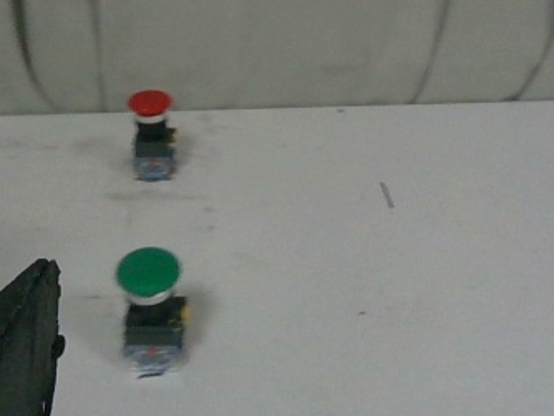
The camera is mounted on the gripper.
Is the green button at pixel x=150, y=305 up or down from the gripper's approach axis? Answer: down
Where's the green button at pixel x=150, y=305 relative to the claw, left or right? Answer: left
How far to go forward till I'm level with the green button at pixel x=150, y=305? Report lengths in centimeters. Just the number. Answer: 20.0
